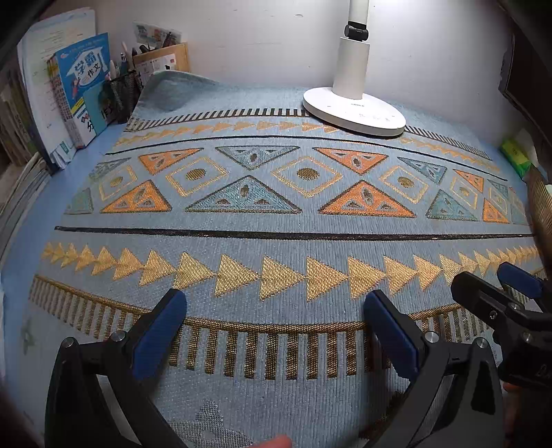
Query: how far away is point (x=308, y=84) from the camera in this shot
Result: 12.0 inches
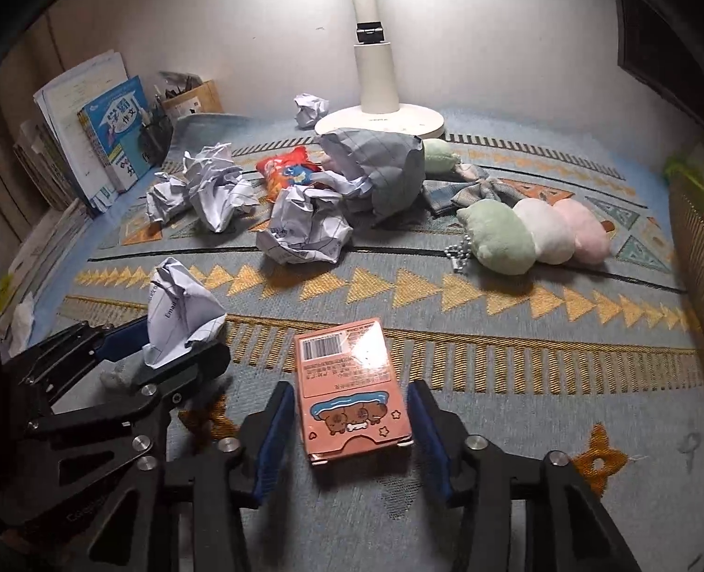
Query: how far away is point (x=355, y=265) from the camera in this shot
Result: 6.7 inches
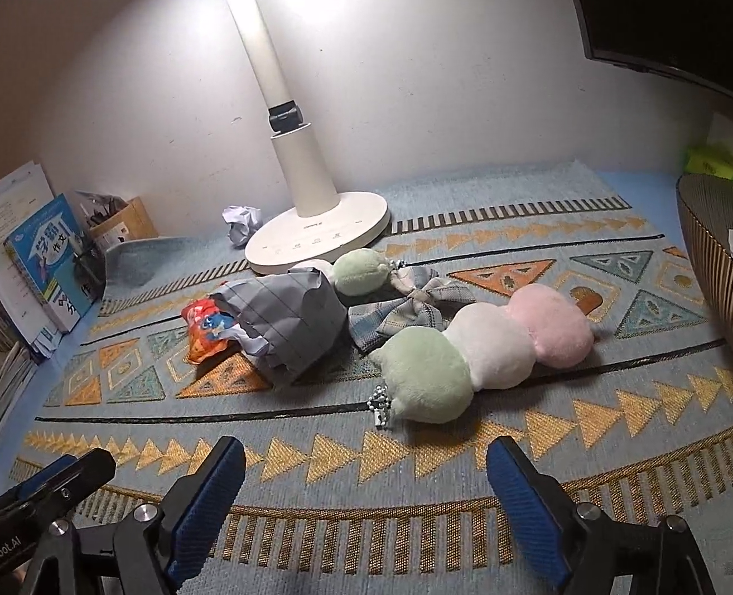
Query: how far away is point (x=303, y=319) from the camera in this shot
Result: 6.8 inches
